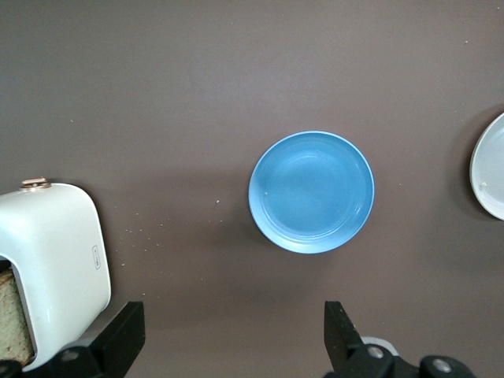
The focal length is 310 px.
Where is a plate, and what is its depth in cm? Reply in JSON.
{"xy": [312, 185], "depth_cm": 49.7}
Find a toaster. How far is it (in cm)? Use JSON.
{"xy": [51, 239], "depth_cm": 37.8}
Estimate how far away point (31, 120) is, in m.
0.469
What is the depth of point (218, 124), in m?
0.478
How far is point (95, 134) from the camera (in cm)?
47.6
